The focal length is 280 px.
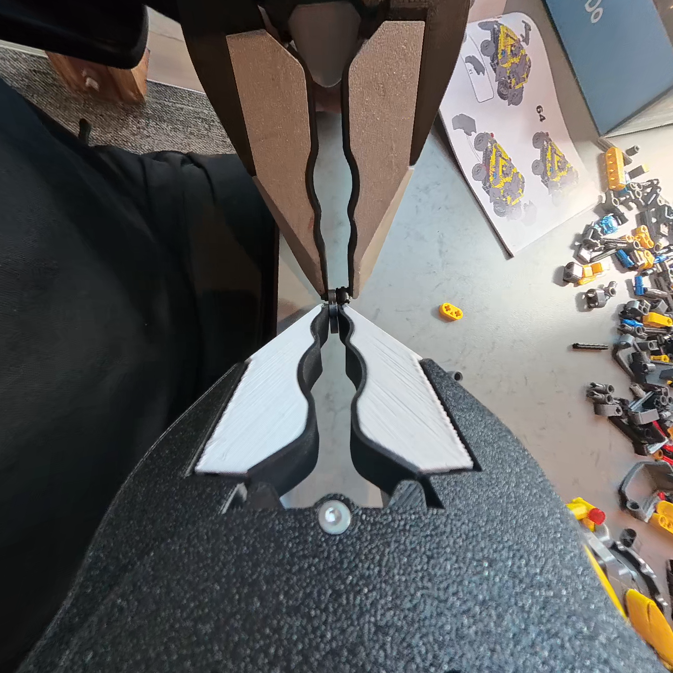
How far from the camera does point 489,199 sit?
21.0 cm

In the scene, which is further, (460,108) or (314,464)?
(460,108)

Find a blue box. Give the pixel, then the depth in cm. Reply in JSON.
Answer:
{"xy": [619, 54], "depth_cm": 22.9}

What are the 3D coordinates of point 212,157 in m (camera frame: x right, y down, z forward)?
(-0.122, -0.176, 0.278)

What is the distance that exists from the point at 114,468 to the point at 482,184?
286 millimetres

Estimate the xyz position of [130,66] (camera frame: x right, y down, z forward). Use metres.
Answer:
(-0.143, -0.187, 0.196)

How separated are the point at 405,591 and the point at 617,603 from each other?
166 mm

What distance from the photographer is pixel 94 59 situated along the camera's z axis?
0.612ft

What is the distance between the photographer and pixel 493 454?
6.7 cm

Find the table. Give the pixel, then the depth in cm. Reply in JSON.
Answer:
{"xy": [450, 310], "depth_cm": 18.3}

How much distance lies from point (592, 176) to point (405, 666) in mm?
352

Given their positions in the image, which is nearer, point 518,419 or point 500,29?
point 518,419

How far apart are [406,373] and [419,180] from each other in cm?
16.3

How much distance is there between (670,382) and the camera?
0.739ft

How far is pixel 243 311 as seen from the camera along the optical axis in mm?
252

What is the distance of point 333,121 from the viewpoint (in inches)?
7.30

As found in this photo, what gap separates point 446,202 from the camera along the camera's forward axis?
0.656 ft

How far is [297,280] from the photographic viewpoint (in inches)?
6.41

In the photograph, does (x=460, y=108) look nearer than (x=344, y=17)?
No

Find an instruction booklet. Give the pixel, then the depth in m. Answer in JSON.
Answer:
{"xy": [510, 145], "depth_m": 0.221}
